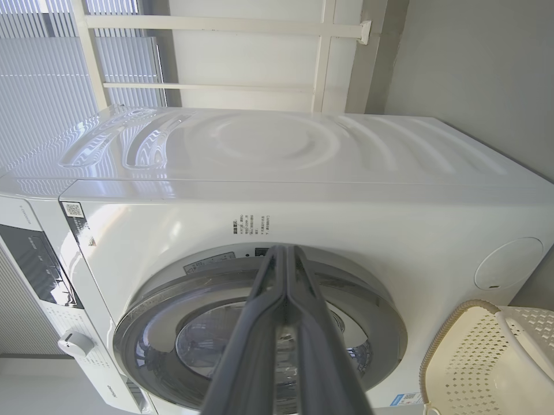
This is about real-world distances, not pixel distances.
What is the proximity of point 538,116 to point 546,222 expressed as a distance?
18.9 cm

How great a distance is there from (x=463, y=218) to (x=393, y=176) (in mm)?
100

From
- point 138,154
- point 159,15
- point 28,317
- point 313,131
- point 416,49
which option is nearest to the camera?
point 138,154

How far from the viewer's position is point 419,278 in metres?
0.406

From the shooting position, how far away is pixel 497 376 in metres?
0.501

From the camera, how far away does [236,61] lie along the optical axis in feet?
3.194

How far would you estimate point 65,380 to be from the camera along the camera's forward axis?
157.4cm

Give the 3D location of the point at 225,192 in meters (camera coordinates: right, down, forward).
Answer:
(-0.063, -0.018, 0.346)

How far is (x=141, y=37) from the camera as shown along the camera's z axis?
92.0cm

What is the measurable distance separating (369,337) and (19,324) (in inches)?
78.75

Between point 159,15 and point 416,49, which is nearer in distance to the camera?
point 416,49

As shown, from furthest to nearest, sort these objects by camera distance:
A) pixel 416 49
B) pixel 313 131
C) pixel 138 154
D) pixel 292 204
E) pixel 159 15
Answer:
pixel 159 15
pixel 416 49
pixel 313 131
pixel 138 154
pixel 292 204

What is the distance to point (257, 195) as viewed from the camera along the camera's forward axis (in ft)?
1.118

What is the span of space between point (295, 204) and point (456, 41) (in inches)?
23.27

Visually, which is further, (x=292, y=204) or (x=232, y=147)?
(x=232, y=147)

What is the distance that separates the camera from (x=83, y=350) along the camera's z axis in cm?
43.0

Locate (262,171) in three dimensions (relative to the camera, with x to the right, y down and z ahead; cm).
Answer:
(-1.9, -5.1, 39.3)

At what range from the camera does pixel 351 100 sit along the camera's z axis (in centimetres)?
103.5

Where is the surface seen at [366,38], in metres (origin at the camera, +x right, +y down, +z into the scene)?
(0.286, -0.542, 0.881)

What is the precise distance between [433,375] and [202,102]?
3.451ft

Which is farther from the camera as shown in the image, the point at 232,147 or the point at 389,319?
the point at 232,147

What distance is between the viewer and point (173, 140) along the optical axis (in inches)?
18.66

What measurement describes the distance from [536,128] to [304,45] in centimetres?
74.8
